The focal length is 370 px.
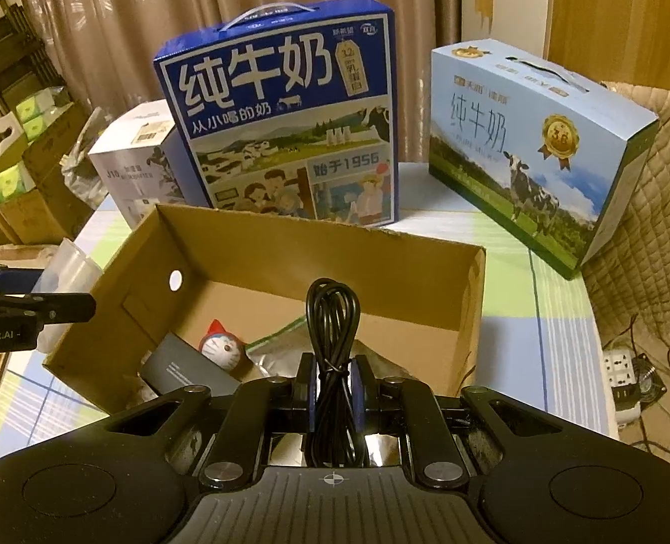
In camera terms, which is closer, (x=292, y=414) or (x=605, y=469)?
(x=605, y=469)

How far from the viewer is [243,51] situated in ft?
0.94

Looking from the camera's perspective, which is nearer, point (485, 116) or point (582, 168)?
point (582, 168)

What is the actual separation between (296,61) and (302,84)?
0.083 feet

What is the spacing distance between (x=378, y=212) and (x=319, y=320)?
1.112 ft

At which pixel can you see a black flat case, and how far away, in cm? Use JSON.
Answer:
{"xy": [188, 370], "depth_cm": 23.7}

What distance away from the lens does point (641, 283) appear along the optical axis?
560mm

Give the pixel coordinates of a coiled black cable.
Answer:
[332,322]

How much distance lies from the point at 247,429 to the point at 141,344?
0.36 metres

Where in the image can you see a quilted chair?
(658, 207)

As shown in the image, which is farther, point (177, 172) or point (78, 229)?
point (78, 229)

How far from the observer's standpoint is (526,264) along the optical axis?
420 millimetres

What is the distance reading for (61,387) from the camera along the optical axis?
374 mm

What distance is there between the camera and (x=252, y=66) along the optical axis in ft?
0.98

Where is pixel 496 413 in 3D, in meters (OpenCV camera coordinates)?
(0.036, 0.031, 0.073)

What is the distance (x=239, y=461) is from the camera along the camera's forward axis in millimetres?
59

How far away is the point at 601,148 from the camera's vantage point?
0.899 feet

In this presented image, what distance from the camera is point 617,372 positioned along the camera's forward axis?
547mm

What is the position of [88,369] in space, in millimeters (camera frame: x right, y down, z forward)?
(-241, 95, 300)

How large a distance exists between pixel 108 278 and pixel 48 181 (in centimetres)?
95.4
